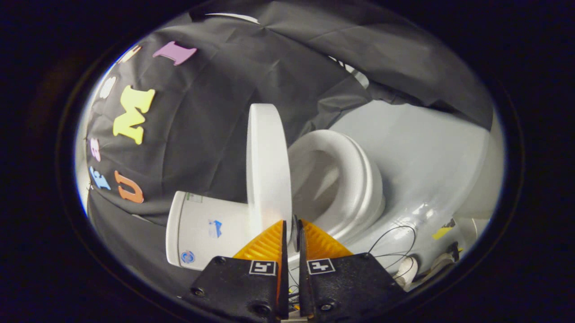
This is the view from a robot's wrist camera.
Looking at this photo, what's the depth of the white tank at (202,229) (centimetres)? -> The depth is 38.4 centimetres.
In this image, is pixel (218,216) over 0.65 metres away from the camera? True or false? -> False.
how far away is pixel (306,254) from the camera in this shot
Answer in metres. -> 0.073 metres, roughly.
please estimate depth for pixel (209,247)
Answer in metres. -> Approximately 0.335 metres.
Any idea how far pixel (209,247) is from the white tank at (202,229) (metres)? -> Roughly 0.085 metres.
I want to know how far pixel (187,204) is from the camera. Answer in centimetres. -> 42.7 centimetres or so.
